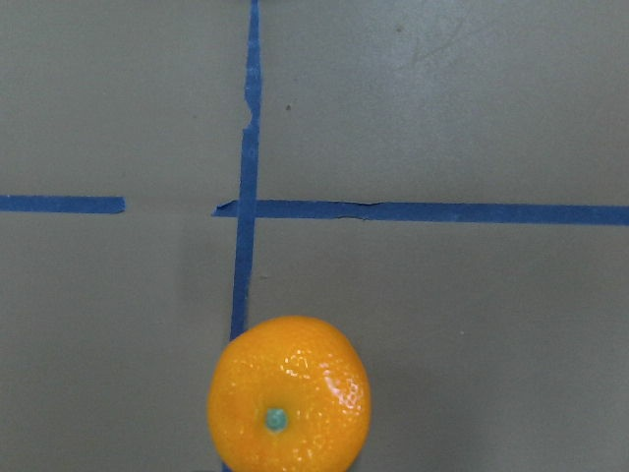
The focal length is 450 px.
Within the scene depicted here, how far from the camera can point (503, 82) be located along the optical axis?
0.791 feet

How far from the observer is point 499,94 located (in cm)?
24.1

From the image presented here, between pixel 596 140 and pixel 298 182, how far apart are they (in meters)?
0.156

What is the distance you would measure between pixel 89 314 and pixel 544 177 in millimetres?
259

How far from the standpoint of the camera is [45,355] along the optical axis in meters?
0.259

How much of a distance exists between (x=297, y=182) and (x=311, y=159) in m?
0.015

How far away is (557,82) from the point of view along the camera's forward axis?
0.238 meters

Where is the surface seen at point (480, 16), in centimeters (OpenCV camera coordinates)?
(8.9, -11.8, 24.6)

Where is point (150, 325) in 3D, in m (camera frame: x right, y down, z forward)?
(-0.092, 0.051, 0.253)

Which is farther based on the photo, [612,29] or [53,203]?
[53,203]

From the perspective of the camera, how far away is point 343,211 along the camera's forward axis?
0.245m

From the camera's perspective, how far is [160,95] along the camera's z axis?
264mm

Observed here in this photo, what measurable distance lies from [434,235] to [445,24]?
0.381 feet

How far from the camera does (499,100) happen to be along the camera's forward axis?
0.241 m

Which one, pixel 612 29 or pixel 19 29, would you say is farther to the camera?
pixel 19 29

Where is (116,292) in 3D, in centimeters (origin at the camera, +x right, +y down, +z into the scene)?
(-11.3, 3.3, 25.7)

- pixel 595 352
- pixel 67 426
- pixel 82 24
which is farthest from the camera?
pixel 82 24

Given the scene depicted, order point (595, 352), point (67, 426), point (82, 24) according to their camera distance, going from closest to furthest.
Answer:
point (595, 352) < point (67, 426) < point (82, 24)

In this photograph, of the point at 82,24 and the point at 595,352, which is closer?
the point at 595,352

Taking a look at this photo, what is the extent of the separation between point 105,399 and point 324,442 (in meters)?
0.139

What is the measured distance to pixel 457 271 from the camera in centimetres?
23.5

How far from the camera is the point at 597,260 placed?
228mm

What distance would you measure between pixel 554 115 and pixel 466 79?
49 millimetres
